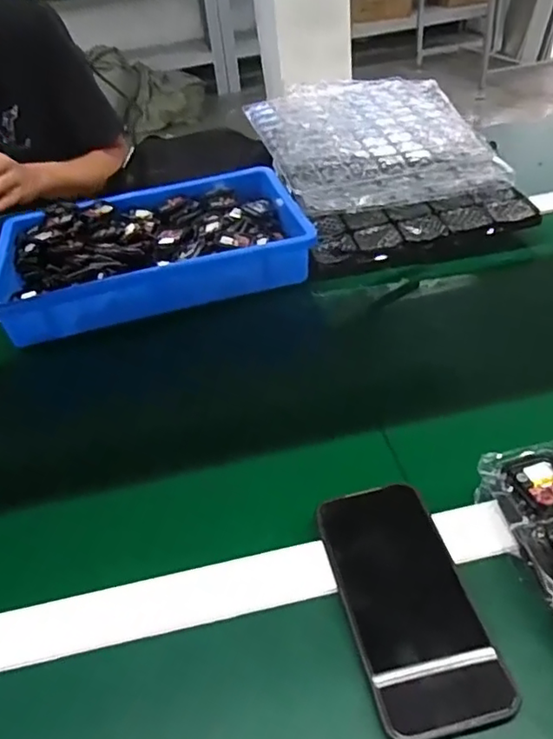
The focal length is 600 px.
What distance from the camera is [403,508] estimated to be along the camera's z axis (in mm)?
434

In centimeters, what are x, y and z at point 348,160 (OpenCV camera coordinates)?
(8.7, -25.4, 72.9)

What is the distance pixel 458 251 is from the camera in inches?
28.79

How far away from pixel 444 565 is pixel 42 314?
47.4 centimetres

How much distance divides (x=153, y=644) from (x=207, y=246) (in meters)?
0.425

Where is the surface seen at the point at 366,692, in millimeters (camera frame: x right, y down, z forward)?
(53, 189, 358)

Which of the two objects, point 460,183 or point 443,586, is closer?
point 443,586

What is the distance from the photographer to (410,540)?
1.362ft

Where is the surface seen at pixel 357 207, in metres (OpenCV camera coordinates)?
(0.102, -0.206, 0.764)

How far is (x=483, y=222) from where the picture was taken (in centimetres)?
72.1

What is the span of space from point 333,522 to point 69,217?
55.7cm

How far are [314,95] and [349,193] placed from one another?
25.0cm

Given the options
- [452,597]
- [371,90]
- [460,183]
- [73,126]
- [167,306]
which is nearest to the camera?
[452,597]

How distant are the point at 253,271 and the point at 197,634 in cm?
40.4

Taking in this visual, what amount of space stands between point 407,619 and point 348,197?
532 millimetres

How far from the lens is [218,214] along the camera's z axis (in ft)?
2.532

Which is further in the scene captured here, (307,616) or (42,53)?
(42,53)

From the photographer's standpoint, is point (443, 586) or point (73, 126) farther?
point (73, 126)

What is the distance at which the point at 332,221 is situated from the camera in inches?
29.89

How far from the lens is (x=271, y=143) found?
0.792 meters

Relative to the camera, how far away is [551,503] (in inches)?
15.71

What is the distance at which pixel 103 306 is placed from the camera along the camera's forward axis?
0.662 meters

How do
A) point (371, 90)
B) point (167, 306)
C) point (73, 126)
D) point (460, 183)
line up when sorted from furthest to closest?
point (73, 126), point (371, 90), point (460, 183), point (167, 306)
